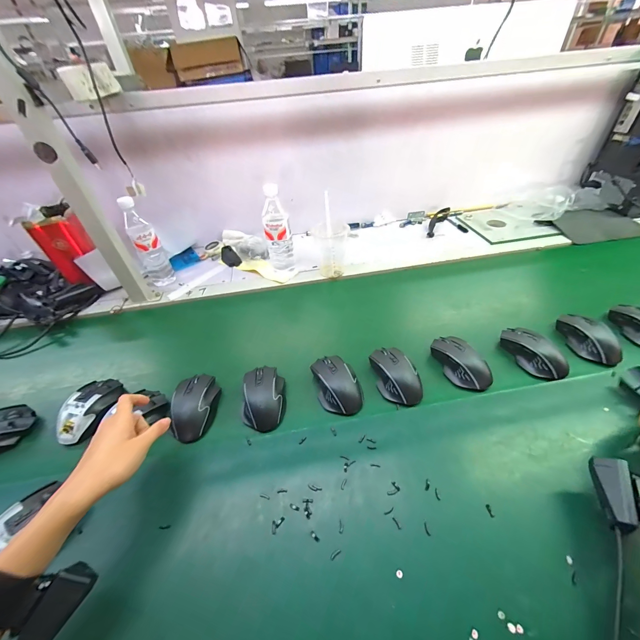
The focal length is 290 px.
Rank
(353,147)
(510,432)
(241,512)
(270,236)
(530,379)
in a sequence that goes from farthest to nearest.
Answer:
(353,147)
(270,236)
(530,379)
(510,432)
(241,512)

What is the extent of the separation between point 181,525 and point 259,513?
10.3 centimetres

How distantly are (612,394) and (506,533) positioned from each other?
0.305 meters

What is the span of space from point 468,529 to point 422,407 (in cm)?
16.7

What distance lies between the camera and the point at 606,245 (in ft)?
2.645

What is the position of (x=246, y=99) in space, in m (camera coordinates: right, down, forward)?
(-0.188, -0.567, 0.741)

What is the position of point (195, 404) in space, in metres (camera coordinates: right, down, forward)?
(-0.204, 0.139, 0.472)

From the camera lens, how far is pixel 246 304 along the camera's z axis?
761mm

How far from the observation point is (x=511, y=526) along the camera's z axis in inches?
13.63

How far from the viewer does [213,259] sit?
0.894 meters

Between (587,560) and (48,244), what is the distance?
3.765 feet

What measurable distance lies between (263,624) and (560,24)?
5.129ft

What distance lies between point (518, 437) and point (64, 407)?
2.381ft

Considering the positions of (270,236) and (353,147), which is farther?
(353,147)

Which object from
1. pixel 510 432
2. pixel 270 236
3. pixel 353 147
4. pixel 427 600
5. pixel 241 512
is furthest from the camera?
pixel 353 147

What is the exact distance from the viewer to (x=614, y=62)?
0.786m

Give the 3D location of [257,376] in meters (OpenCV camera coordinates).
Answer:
(-0.109, 0.098, 0.504)

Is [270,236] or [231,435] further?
[270,236]

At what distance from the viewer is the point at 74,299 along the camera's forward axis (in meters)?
0.731

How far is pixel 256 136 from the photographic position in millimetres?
817

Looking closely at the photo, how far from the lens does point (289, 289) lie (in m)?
0.792

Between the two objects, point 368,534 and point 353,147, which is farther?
point 353,147

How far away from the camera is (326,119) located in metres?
0.799
